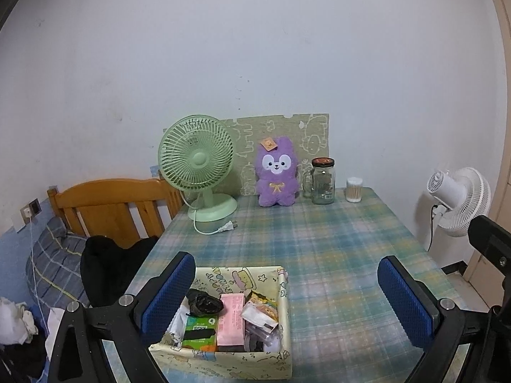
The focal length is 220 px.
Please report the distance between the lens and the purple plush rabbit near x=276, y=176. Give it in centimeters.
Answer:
about 69.0 centimeters
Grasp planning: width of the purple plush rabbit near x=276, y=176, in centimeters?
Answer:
about 13.0 centimeters
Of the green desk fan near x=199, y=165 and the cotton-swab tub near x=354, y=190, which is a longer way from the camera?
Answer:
the cotton-swab tub
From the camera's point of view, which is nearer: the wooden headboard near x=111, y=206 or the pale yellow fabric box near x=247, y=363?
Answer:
the pale yellow fabric box
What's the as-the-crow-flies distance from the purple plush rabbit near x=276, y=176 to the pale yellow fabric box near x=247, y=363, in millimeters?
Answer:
about 555 millimeters
